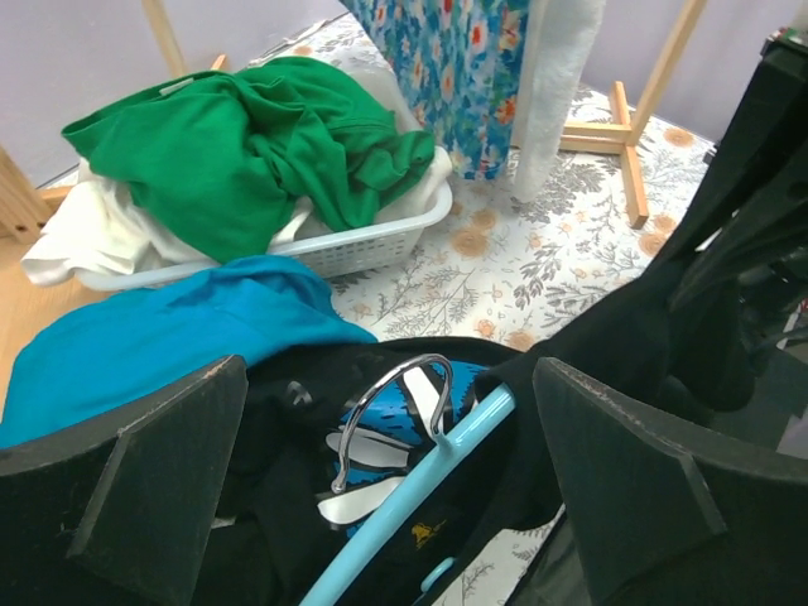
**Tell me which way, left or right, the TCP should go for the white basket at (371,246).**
Confirmed: left.

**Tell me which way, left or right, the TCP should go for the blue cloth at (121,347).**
Confirmed: left.

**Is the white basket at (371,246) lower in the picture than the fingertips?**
No.

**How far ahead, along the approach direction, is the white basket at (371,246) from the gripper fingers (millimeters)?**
Roughly 278 mm ahead of the tips.

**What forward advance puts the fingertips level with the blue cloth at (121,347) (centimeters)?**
Roughly 12.2 cm ahead of the tips.

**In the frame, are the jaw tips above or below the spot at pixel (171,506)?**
In the frame, the jaw tips are above the spot at pixel (171,506).

